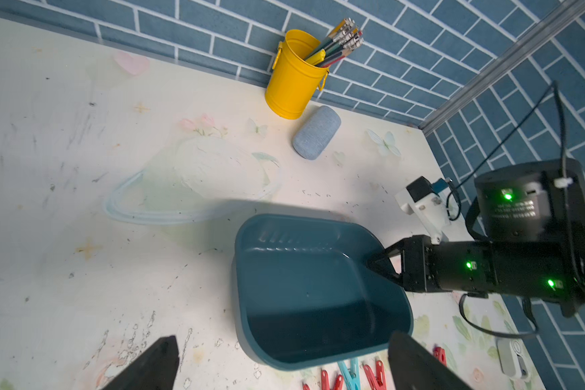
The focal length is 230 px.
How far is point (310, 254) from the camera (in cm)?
37.2
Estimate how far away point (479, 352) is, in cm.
45.8
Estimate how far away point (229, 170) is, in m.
0.380
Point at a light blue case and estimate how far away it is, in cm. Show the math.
Location: (316, 137)
Endpoints: (304, 123), (329, 142)
Span in pixels = sqrt((329 - 304)**2 + (142 - 123)**2) = 31 px
Actual span ~ 6.3 cm
Distance = focal length * actual span / span in pixels = 230 * 6.3 / 31 = 46.7 cm
